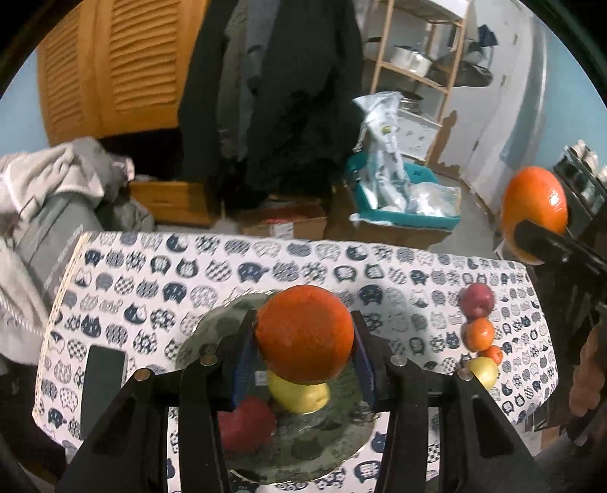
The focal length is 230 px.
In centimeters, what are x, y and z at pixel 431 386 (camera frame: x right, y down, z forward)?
(4.6, 4.6, 6.4)

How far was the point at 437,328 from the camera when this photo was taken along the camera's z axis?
34.4cm

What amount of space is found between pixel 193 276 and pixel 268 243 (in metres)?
0.134

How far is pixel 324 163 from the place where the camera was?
2.035ft

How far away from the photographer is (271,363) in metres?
0.097

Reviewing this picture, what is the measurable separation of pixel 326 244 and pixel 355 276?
0.076 metres

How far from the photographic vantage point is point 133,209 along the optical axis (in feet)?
2.208

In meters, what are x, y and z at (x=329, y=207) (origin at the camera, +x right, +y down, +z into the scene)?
(0.093, -0.164, 0.767)

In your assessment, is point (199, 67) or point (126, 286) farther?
point (199, 67)

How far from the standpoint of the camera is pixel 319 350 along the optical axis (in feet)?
0.297

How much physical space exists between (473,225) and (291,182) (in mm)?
1328

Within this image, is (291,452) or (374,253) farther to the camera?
(374,253)

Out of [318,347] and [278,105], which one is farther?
[278,105]

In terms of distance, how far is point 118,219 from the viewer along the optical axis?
589mm

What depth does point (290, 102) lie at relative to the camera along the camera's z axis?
41.0cm

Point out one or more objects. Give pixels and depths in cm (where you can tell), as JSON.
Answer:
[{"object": "smaller mandarin", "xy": [495, 355]}, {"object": "dark phone", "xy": [103, 387]}, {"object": "dark red fruit", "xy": [247, 423], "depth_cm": 18.3}, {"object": "yellow fruit", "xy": [483, 372], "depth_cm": 24.4}, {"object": "silver plate", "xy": [304, 451], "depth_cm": 20.9}, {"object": "worktop", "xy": [213, 266], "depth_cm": 35.0}]

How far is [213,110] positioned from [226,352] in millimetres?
551

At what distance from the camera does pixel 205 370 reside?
0.069m
